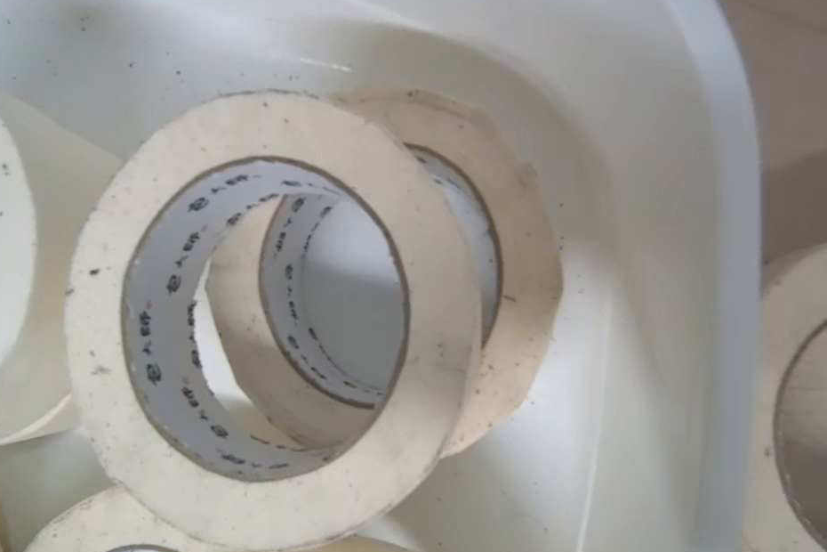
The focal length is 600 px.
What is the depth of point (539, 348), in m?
0.186
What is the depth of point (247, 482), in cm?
15.9
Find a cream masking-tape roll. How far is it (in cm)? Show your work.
Location: (247, 492)
Endpoints: (162, 517), (382, 128)
Size in pixels = sqrt((382 - 162)^2 + (517 - 128)^2) = 447 px
Real size: about 11.3 cm
Distance from the camera = focal length * real size / size in pixels = 600 * 11.3 / 447 = 15.2 cm
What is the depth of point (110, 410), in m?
0.165
